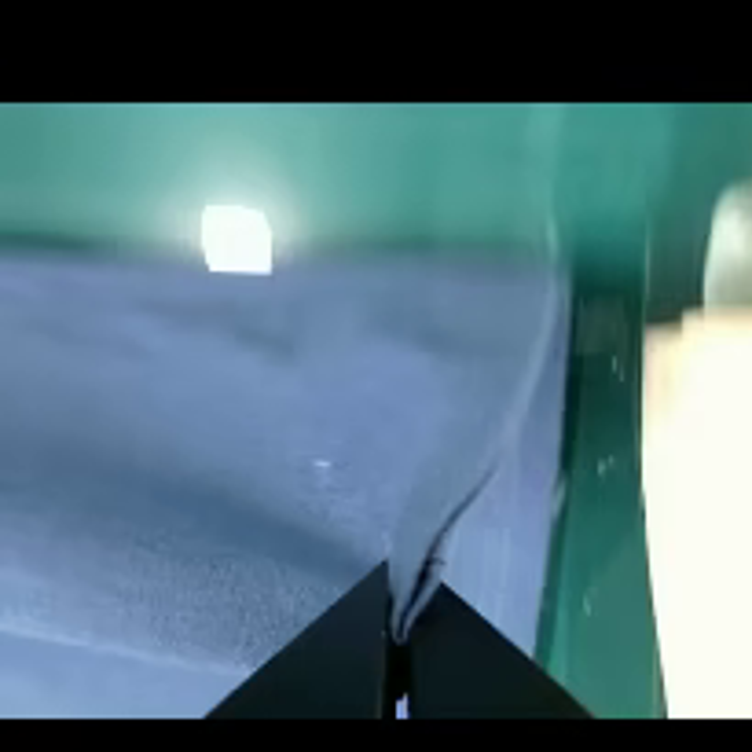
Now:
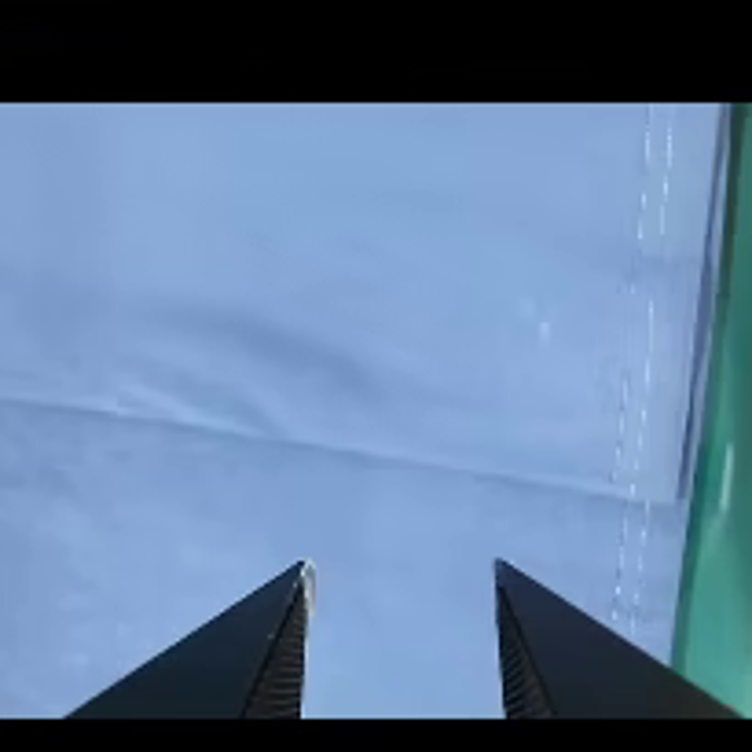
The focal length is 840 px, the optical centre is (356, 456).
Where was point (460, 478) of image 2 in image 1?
hidden
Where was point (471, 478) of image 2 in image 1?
hidden
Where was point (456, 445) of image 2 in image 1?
hidden
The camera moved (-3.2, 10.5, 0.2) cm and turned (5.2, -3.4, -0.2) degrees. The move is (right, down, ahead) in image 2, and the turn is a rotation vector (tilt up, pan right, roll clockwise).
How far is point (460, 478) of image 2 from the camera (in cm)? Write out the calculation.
Same point in image 1: hidden, so can't triangulate
Depth ≈ 31.9 cm
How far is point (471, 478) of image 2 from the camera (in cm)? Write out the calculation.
Same point in image 1: hidden, so can't triangulate
Depth ≈ 31.8 cm
